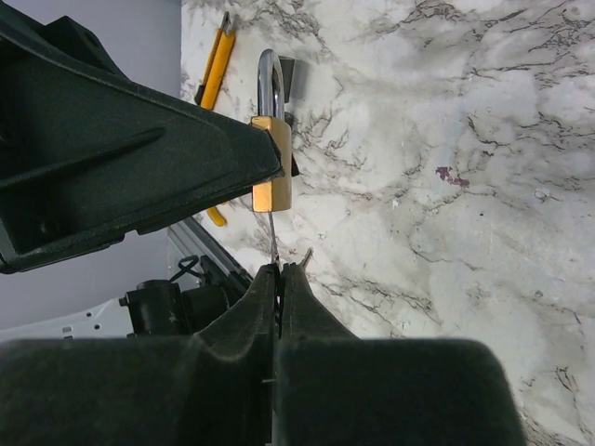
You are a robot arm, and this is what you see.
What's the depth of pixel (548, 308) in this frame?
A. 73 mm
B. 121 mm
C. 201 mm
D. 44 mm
C

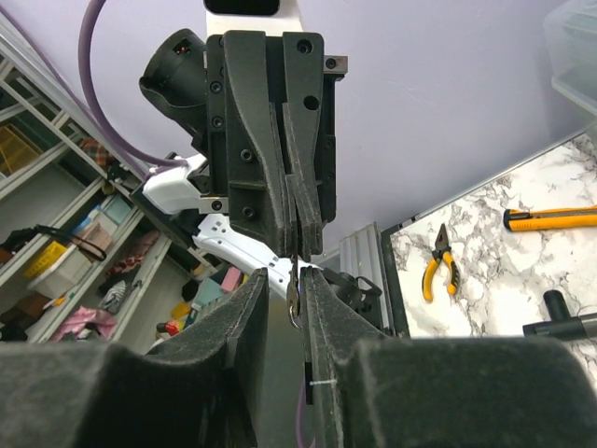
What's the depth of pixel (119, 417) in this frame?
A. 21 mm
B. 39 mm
B

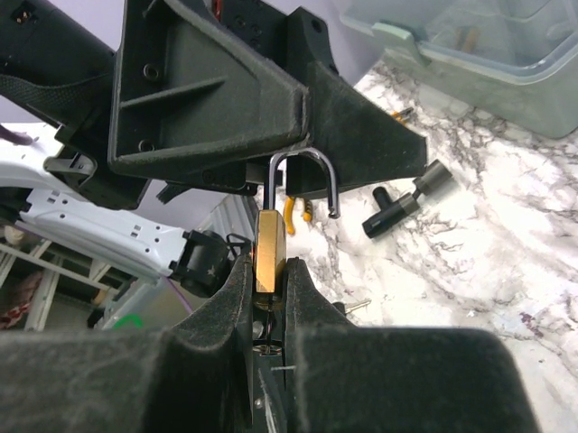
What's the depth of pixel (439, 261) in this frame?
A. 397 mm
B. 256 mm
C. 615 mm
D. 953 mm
A

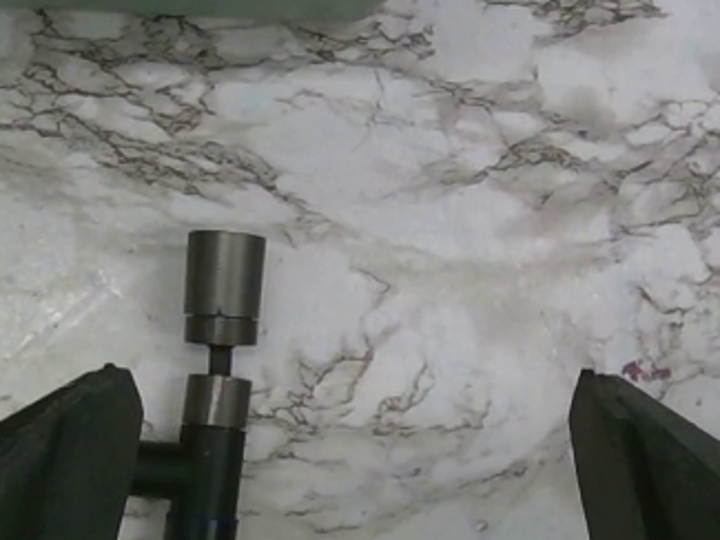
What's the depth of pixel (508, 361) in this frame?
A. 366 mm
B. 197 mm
A

